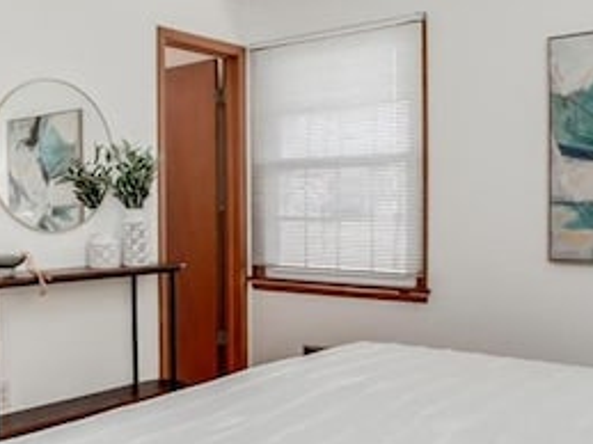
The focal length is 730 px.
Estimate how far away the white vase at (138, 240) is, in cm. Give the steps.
Edges: (136, 208), (136, 266)
Actual size ~ 28.7 cm
Size in the image = 266 - 208 = 58 px
Distance from the camera = focal length * actual size / size in the image = 730 * 28.7 / 58 = 361.2 cm
